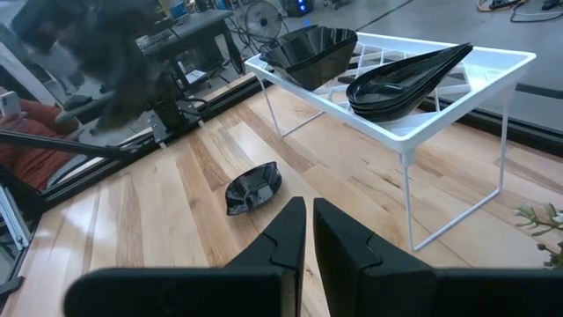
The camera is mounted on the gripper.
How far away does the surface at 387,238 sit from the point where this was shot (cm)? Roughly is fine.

about 31 cm

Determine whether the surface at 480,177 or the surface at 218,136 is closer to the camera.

the surface at 480,177

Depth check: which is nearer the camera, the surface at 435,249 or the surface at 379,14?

the surface at 435,249

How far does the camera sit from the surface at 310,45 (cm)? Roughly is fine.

about 34 cm

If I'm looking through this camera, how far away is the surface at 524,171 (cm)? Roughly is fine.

about 32 cm

